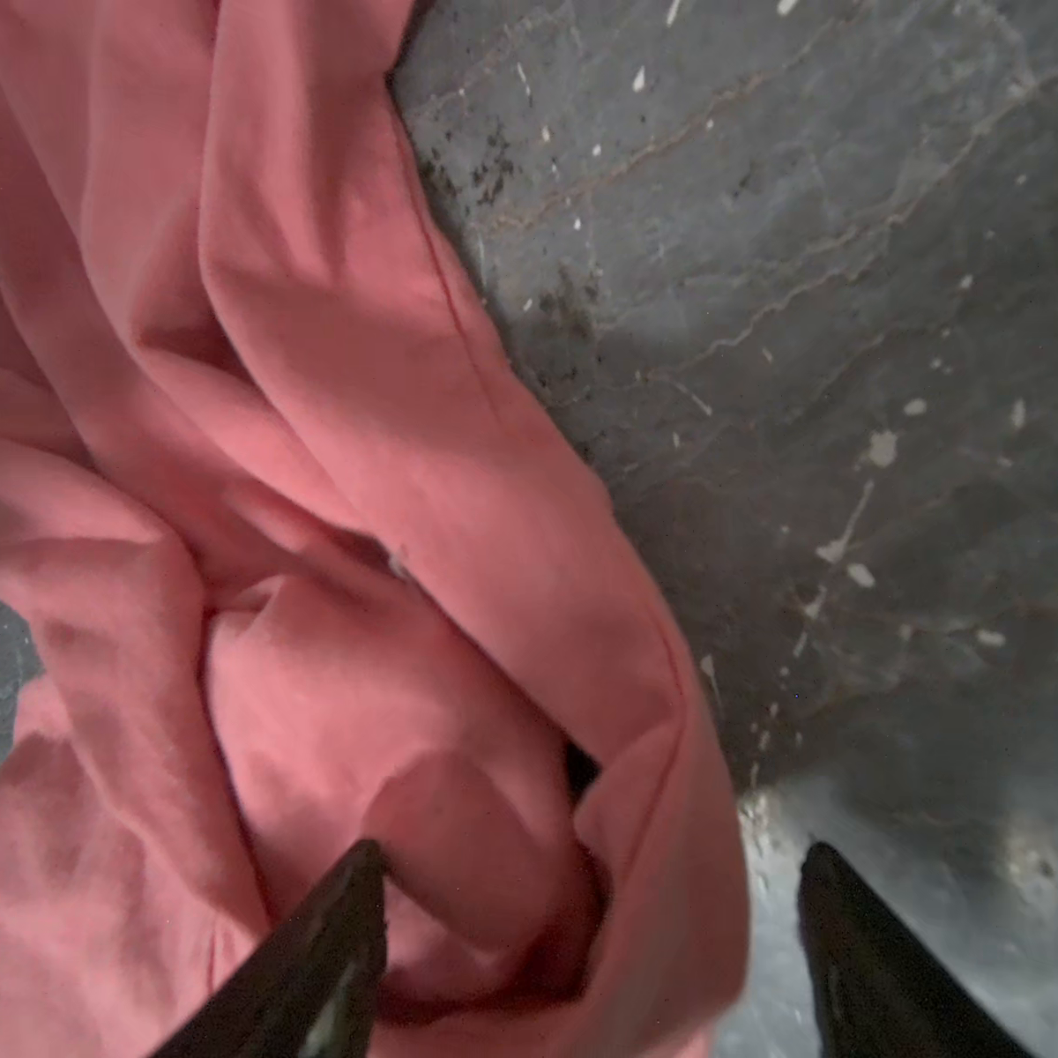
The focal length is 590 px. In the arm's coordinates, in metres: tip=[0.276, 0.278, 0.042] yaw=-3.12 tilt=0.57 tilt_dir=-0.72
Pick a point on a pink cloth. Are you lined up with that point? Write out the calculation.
Pink cloth: pixel (145, 361)
Where the gripper would land: (606, 843)
Error right in the picture ≈ -0.107 m
Error up in the picture ≈ 0.081 m
Picture right, in the arm's axes = (cos(yaw), sin(yaw)) = (cos(-3.12), sin(-3.12)) = (-1.000, -0.022)
Picture up, in the arm's axes = (-sin(yaw), cos(yaw)) = (0.022, -1.000)
Move = error right × picture right + error up × picture up = -0.107 × (-1.000, -0.022) + 0.081 × (0.022, -1.000) = (0.109, -0.079) m
Goal = tip + move = (0.276, 0.278) + (0.109, -0.079) = (0.385, 0.199) m
Distance to move = √(0.109² + (-0.079)²) = 0.135 m
Lined up (within 0.02 m)? 0.135 ≥ 0.02, so no
